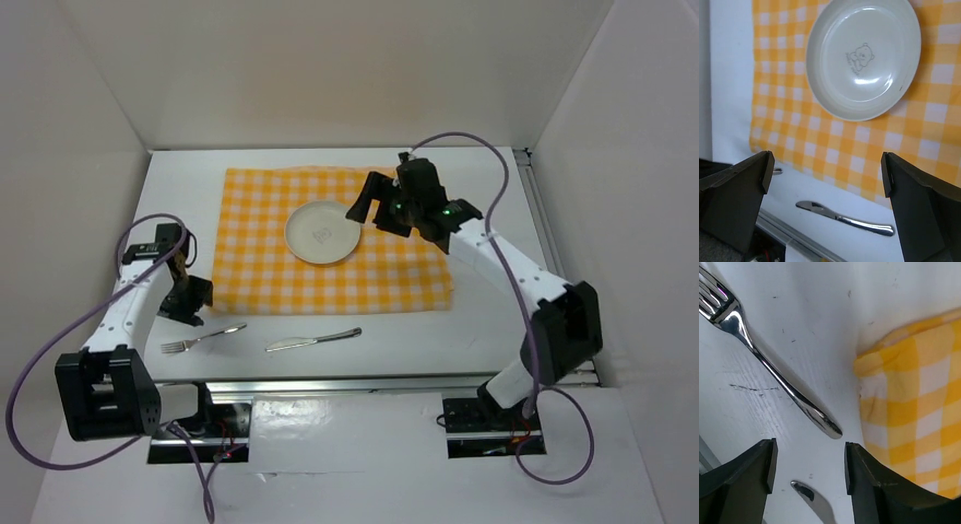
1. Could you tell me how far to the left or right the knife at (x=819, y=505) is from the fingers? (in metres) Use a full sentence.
Compared with the fingertips, the knife at (x=819, y=505) sits off to the side by 0.006 m to the right.
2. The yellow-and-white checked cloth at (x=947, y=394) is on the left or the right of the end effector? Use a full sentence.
The yellow-and-white checked cloth at (x=947, y=394) is positioned to the gripper's right.
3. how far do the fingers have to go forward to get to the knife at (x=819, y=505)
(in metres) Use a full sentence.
To be level with the knife at (x=819, y=505), the gripper must still advance 0.040 m.
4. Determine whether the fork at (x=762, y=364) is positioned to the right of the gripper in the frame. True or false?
false
